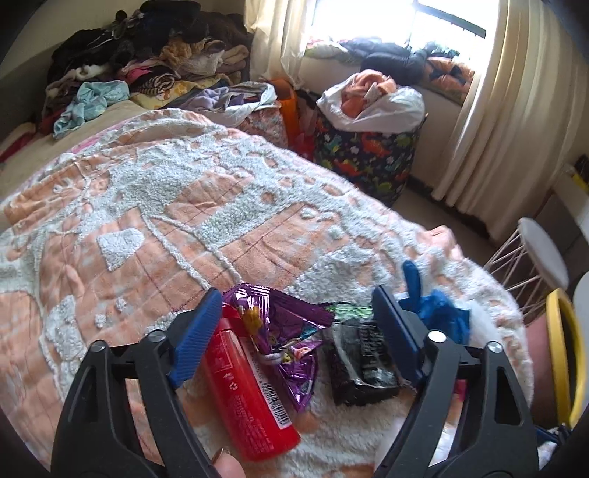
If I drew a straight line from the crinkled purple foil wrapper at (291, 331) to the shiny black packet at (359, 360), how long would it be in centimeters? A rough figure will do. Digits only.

5

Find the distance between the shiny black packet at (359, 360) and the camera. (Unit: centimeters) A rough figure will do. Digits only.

12

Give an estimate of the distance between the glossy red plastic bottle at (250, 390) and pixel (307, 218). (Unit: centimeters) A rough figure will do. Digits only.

16

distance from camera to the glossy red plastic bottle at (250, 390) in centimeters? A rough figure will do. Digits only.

9

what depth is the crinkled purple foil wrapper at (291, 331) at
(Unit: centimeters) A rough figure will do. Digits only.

11

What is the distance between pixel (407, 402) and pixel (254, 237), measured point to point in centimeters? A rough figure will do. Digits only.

18

